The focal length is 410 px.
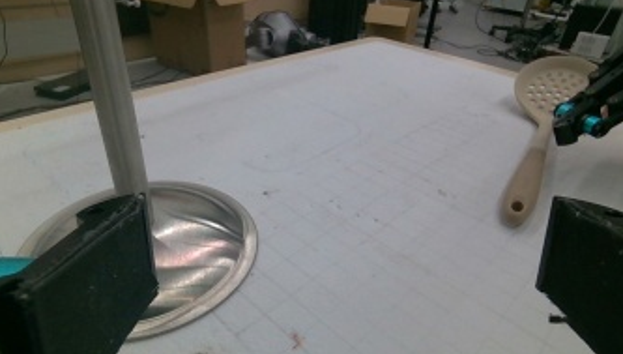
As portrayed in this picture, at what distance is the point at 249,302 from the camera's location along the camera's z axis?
233mm

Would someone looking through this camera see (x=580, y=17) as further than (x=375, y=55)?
Yes

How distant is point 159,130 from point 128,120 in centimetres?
19.6

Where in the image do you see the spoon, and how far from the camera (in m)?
(534,165), 0.361 m

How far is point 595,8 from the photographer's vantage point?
9.620 ft

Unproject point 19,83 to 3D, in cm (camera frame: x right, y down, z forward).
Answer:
(-149.5, -47.9, 205.6)

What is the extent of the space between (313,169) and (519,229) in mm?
171

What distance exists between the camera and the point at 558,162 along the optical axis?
406 millimetres

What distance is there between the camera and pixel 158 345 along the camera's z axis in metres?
0.206

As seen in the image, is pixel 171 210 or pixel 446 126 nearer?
pixel 171 210

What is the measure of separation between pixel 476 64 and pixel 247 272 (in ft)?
1.912

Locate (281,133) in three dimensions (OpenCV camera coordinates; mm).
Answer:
(-31, -44, 418)

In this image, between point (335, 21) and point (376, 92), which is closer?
point (376, 92)

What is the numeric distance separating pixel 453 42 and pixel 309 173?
343.2 centimetres

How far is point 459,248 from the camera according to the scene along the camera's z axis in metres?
0.285

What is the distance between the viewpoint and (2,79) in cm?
198.4

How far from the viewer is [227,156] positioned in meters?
0.375

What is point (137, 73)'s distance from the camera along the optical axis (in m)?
2.275
